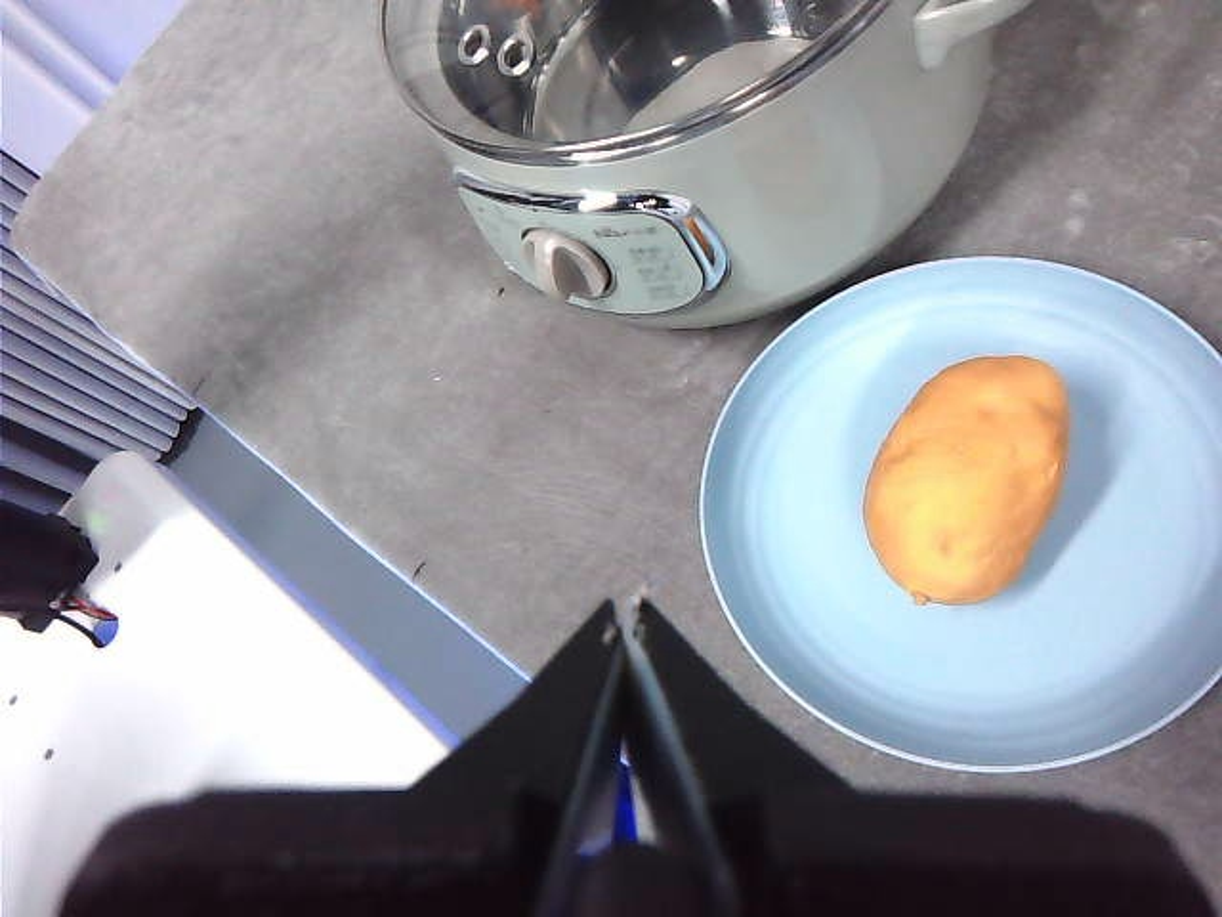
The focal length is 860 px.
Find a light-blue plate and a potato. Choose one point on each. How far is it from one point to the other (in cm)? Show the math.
Light-blue plate: pixel (1054, 673), depth ~ 30.5 cm
Potato: pixel (969, 467), depth ~ 28.7 cm
Difference in the image plane ~ 8.2 cm
Depth difference = 30.5 - 28.7 = 1.8 cm
Total distance = sqrt(difference in the image plane**2 + depth difference**2) = sqrt(8.2**2 + 1.8**2) = 8.4 cm
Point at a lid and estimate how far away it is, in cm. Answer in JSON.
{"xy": [527, 81], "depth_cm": 42.6}
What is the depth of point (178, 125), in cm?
66.1
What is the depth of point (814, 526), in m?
0.36
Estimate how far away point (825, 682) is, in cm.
32.8
